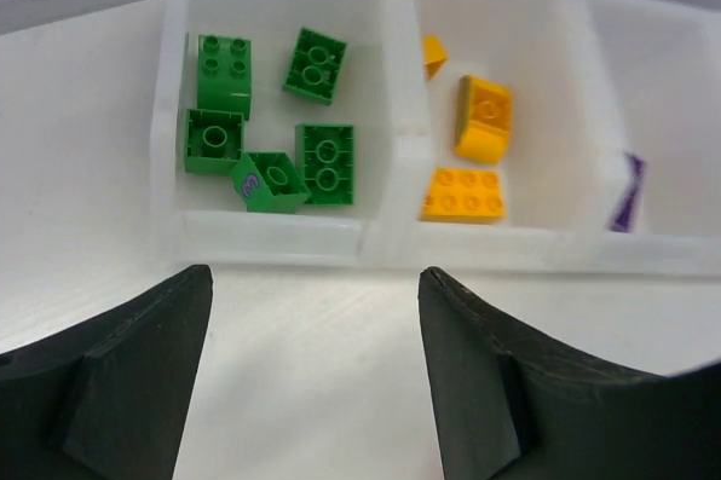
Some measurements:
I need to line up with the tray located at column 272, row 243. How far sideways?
Left 2.3 centimetres
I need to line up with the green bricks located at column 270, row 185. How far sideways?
Left 2.6 centimetres
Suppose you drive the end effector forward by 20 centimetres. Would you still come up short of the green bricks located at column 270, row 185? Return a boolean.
False
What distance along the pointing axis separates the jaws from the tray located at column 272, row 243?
6.0 centimetres
